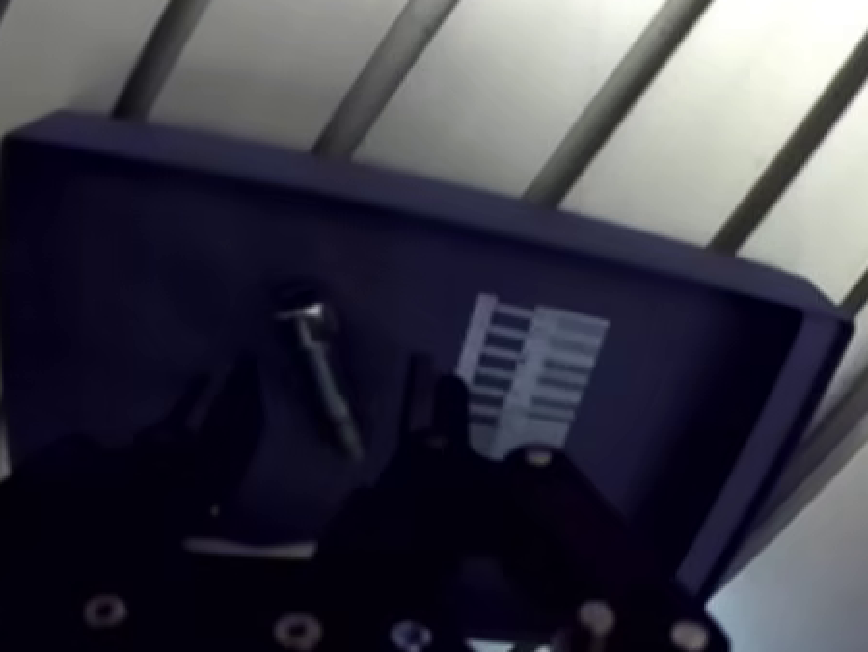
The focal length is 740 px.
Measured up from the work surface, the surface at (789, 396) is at 2.9 centimeters.
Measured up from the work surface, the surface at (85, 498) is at 8.3 centimeters.
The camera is 17.6 centimeters above the work surface.
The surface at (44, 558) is 9.9 centimeters above the work surface.
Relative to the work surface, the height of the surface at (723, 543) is 2.9 centimeters.
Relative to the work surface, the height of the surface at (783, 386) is 2.8 centimeters.
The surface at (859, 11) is 0.0 centimeters above the work surface.
